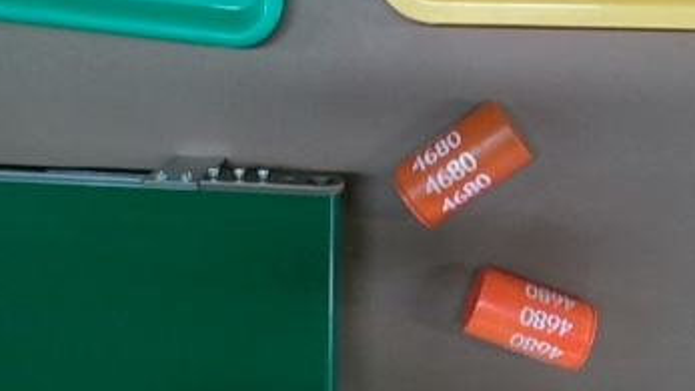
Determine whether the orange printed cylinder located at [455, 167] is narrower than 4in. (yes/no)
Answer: Yes
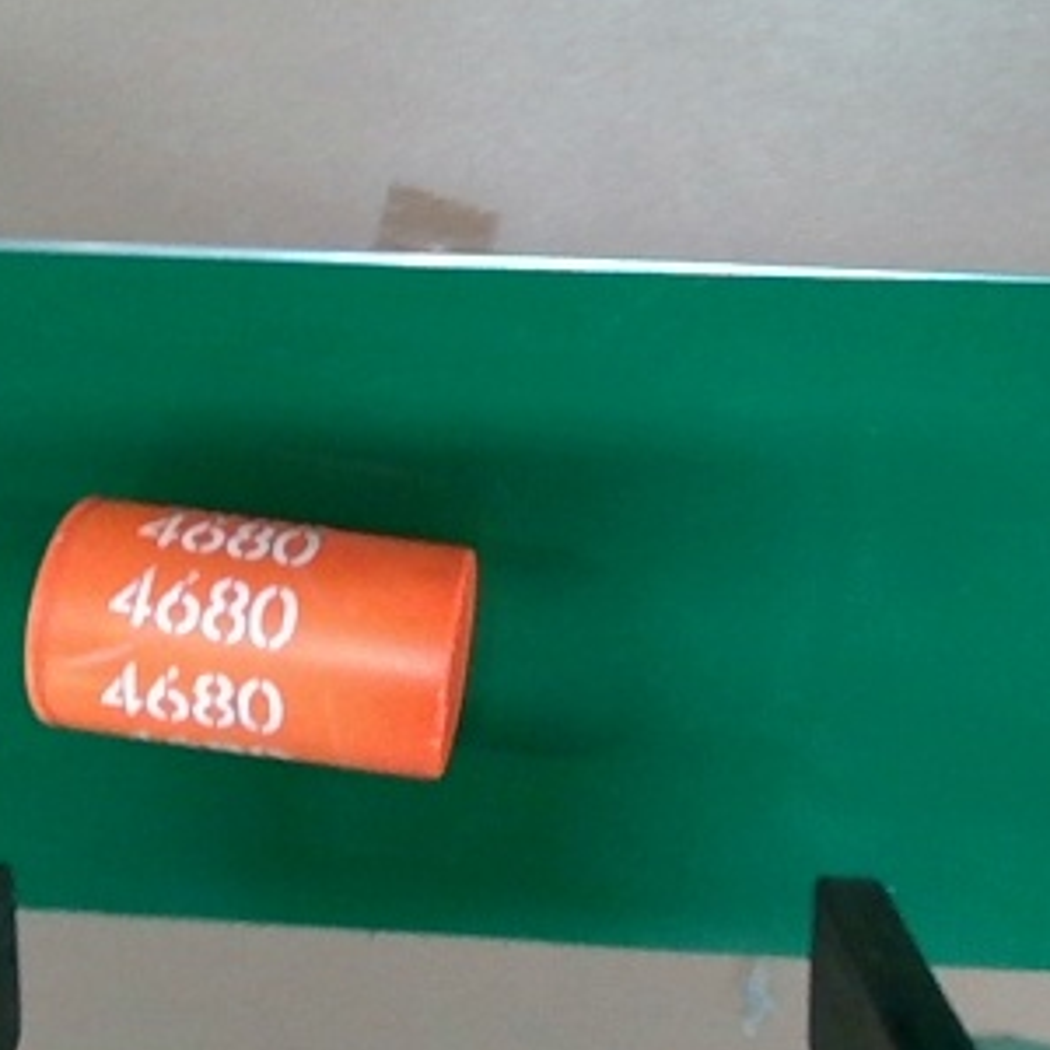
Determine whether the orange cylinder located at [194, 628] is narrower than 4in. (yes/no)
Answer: Yes
